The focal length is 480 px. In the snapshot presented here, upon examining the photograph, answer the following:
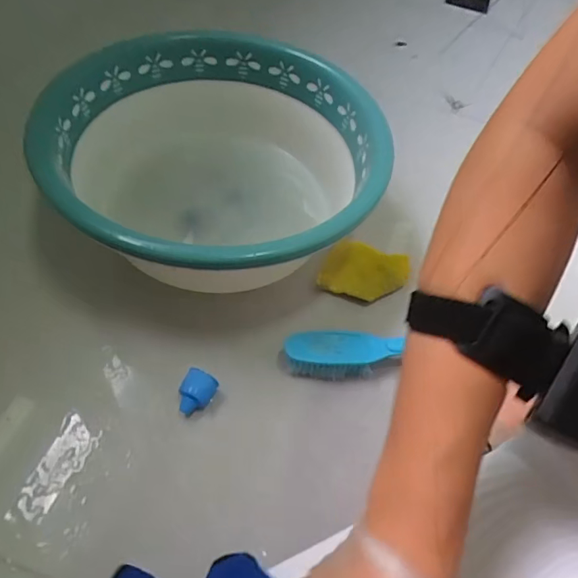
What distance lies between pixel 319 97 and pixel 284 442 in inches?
16.47

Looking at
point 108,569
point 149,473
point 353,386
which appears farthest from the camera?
point 353,386

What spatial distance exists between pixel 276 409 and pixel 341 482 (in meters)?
0.092

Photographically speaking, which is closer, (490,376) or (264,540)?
(490,376)

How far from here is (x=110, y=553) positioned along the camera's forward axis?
0.385 m

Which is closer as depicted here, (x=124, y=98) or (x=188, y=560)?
(x=188, y=560)

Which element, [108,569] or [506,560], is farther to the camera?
[108,569]

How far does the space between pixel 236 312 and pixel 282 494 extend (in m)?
0.191

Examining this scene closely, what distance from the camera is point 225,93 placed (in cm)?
66.2

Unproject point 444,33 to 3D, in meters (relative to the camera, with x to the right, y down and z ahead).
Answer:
(0.330, -0.542, 1.016)

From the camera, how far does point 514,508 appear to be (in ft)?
1.034

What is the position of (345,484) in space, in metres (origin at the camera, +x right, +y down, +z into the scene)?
(0.051, 0.177, 0.431)

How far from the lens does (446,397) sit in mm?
224

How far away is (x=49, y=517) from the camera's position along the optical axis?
39.9 cm

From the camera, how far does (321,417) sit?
1.549 feet

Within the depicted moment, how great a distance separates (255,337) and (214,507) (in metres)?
0.169

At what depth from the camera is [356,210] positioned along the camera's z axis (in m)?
0.447

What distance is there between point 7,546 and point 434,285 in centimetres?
39.5

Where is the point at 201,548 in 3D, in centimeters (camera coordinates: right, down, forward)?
(-7.2, 21.3, 39.2)

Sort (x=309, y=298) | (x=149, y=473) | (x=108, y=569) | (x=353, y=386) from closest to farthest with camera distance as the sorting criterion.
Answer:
1. (x=108, y=569)
2. (x=149, y=473)
3. (x=353, y=386)
4. (x=309, y=298)

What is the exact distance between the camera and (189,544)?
0.394 metres

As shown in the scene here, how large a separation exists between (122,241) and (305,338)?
194mm

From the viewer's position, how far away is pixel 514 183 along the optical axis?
22.1cm
